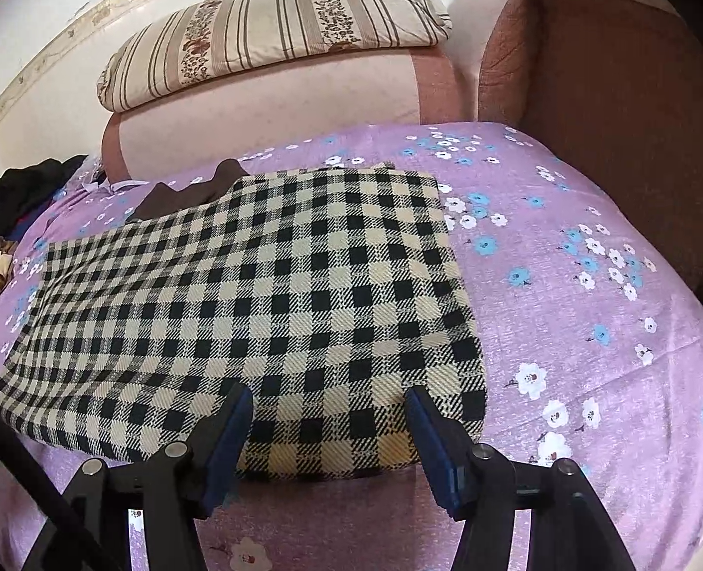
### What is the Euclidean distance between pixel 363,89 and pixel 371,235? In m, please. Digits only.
0.441

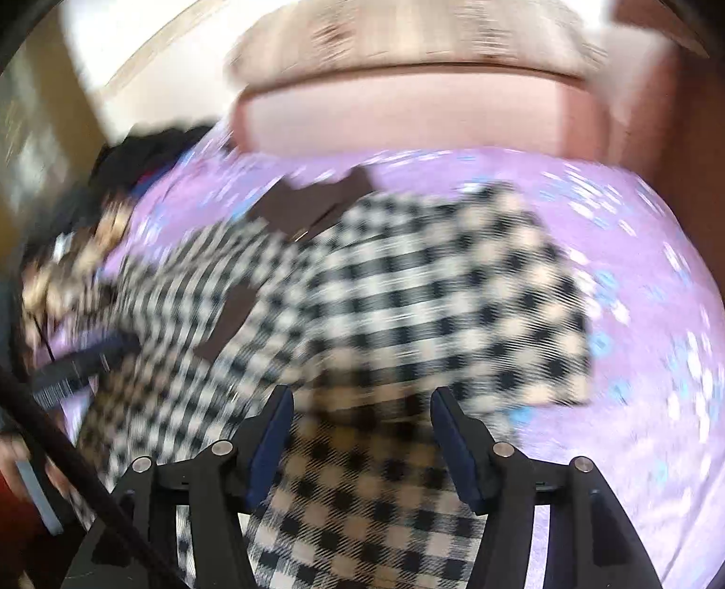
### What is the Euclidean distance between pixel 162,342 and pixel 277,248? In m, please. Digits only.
0.176

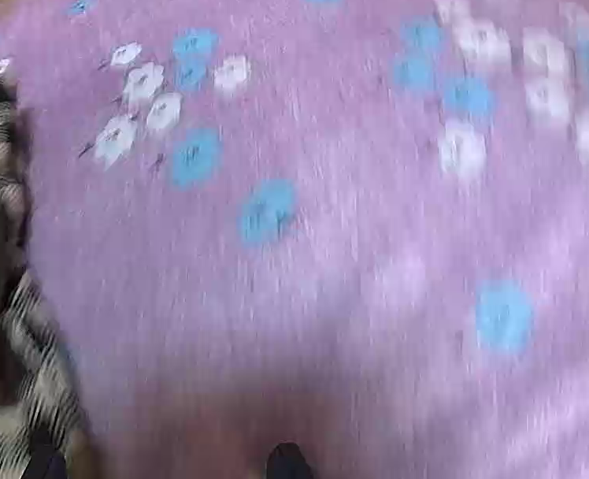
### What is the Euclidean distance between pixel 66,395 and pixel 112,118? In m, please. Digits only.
0.136

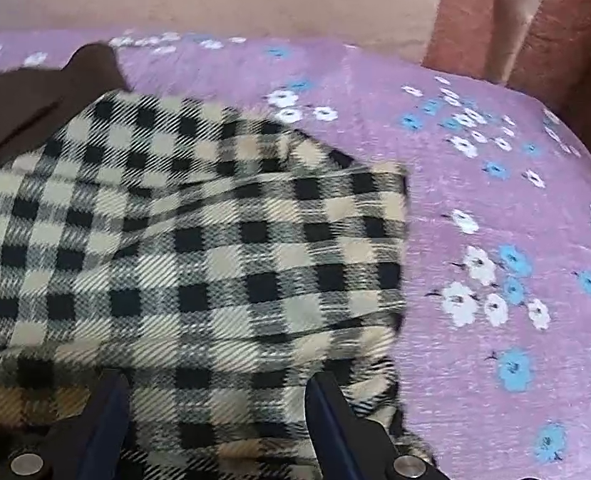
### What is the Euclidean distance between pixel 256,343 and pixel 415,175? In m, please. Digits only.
0.188

